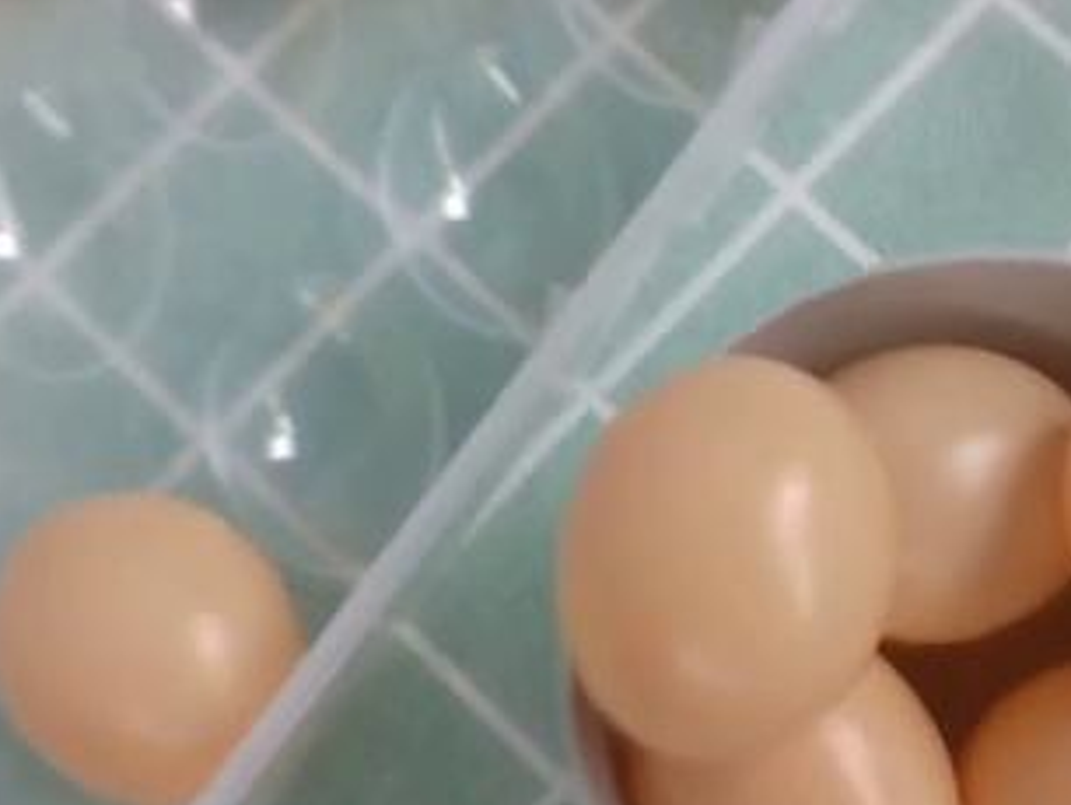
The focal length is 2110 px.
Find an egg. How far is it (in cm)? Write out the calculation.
Location: (145, 645)
Endpoints: (43, 759), (221, 521)
Span in the image = √((221 − 43)² + (759 − 521)²) = 297 px
Actual span ≈ 4.1 cm
Distance = focal length × actual span ÷ span in the image = 2110 × 4.1 ÷ 297 = 29.1 cm
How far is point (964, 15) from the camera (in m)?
0.339
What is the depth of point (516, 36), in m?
0.339
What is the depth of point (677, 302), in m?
0.330
